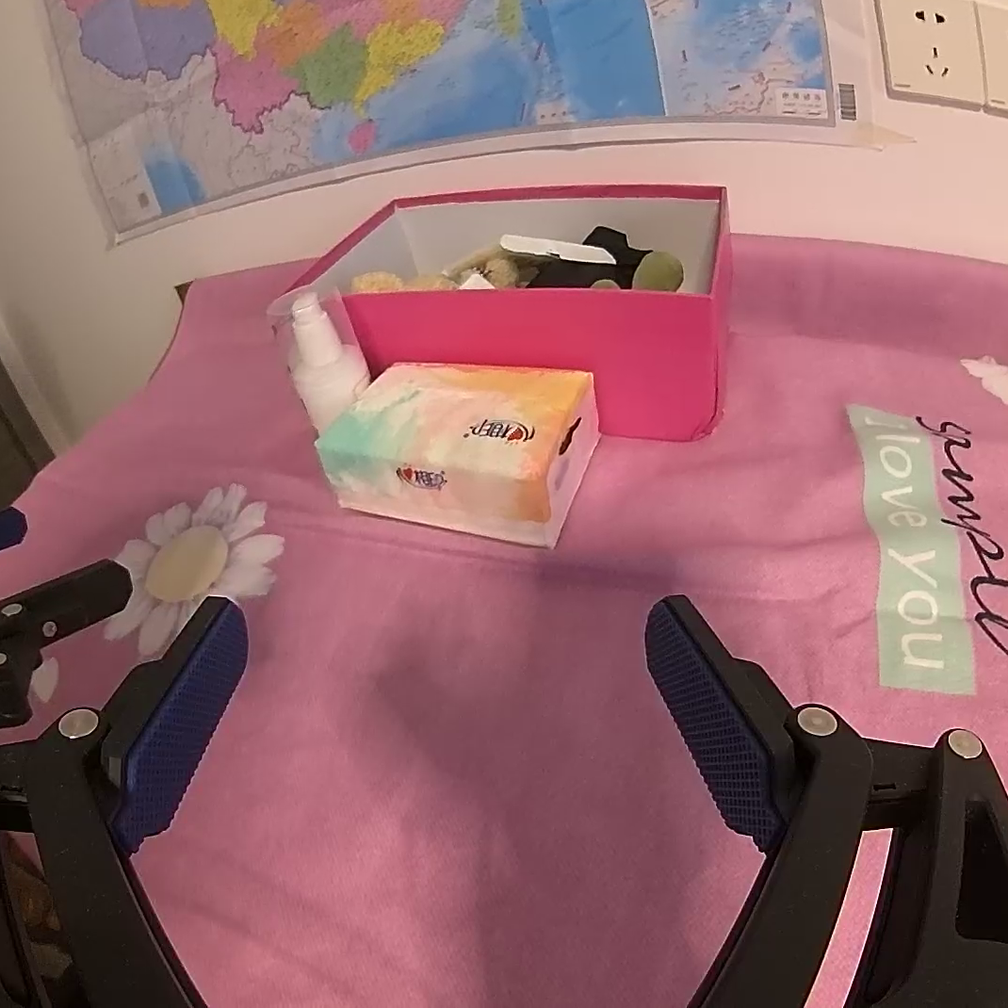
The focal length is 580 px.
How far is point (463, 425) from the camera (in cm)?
27.6
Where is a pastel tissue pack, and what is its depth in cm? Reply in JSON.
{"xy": [459, 453], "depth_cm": 26.4}
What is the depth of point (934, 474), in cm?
22.7
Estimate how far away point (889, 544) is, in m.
0.205
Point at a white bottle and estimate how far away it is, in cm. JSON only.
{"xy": [322, 368], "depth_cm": 32.3}
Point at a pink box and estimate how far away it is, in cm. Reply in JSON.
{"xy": [539, 359], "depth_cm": 31.3}
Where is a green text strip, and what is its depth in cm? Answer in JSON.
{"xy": [916, 538], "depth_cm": 20.2}
